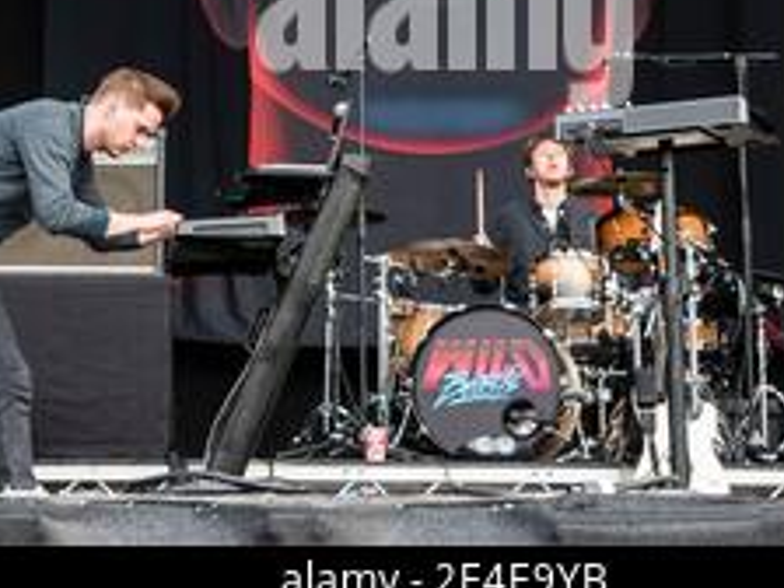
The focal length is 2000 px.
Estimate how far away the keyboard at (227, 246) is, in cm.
597.7
